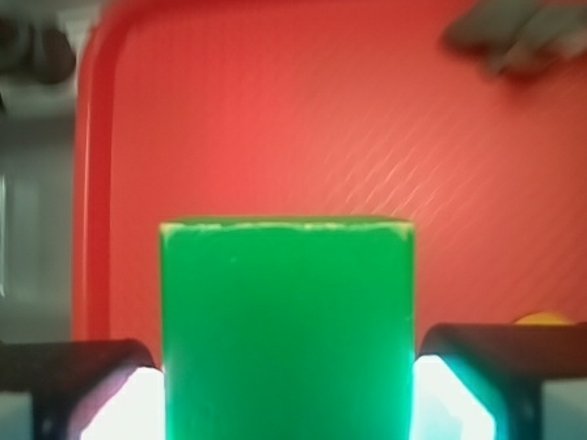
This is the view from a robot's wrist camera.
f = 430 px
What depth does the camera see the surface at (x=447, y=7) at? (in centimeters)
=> 26.7
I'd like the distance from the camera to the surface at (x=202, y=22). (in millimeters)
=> 288
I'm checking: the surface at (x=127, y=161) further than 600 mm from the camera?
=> no
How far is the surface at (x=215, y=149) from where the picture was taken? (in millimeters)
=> 283
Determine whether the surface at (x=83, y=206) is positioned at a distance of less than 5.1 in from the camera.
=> no
